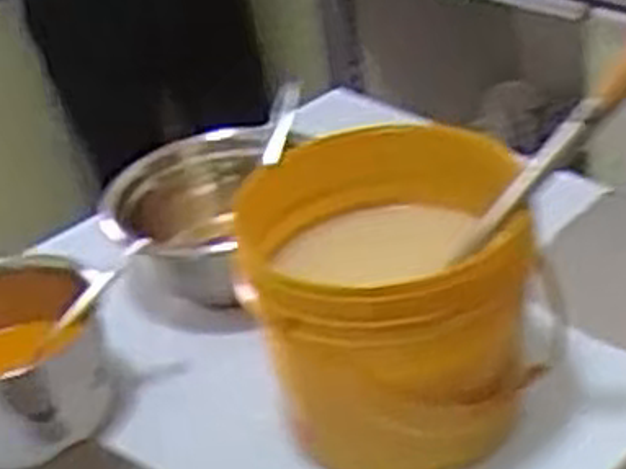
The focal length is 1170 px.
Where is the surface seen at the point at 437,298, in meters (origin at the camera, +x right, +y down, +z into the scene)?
(0.088, 0.045, 0.816)

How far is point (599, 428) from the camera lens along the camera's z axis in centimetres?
94.0

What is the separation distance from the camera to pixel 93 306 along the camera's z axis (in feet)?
3.402

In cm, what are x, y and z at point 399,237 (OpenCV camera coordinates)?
(7.8, 0.3, 104.6)

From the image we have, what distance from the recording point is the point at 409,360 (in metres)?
0.839

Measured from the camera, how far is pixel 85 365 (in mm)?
1018

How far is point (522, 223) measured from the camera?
0.856 m

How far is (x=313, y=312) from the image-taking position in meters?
0.838

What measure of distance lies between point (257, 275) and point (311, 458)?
0.608ft

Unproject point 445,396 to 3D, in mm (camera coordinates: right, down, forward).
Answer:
(99, 120, 860)

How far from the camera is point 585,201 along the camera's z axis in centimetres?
121.4

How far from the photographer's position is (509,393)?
0.904m

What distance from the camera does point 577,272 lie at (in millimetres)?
1206
